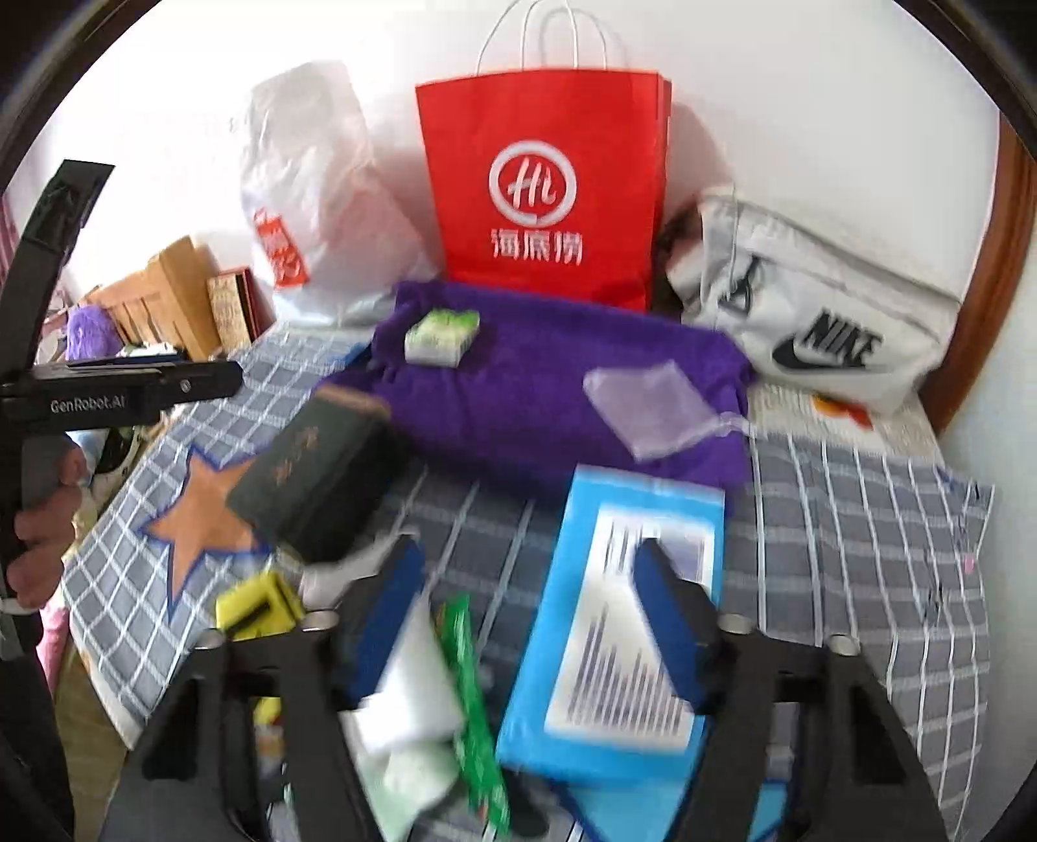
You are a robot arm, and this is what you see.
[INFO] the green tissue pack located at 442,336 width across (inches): 2.6
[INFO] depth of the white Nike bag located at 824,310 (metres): 0.276
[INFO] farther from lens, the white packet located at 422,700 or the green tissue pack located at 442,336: green tissue pack
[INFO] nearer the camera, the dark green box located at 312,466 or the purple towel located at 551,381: dark green box
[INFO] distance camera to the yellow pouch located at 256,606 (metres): 0.199
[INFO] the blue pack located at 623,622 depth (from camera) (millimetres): 163
